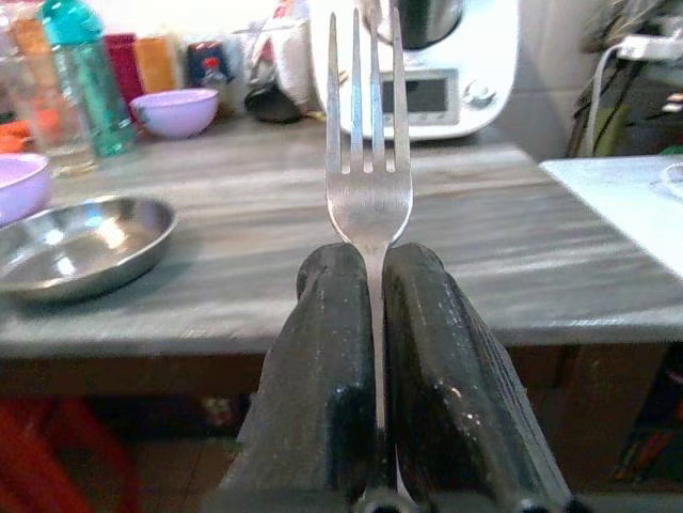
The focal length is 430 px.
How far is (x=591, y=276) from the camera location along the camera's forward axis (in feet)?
0.994

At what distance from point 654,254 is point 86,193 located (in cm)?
57.8

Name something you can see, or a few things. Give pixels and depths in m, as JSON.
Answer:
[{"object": "steel fork", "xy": [369, 203], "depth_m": 0.120}]

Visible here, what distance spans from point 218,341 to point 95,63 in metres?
0.530

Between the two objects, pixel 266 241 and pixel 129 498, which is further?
pixel 129 498

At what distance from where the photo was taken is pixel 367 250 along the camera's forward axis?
0.359 feet

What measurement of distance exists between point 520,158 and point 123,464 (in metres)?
0.966

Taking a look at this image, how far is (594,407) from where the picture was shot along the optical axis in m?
0.321

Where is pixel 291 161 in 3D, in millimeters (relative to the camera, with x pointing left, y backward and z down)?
(67, -577, -116)

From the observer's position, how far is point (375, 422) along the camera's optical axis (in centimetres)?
6.3

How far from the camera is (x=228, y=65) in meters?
0.811

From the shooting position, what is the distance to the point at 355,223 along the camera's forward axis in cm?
11.7

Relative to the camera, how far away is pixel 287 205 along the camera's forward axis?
44.3 cm

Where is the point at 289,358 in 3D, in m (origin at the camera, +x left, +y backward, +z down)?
(0.008, -0.062, 0.016)

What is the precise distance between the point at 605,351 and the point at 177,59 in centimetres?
82.4

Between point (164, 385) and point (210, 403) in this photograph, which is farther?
point (210, 403)

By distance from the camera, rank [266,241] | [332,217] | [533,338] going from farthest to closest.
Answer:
[266,241] > [533,338] > [332,217]

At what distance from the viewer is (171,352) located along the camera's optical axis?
0.282m
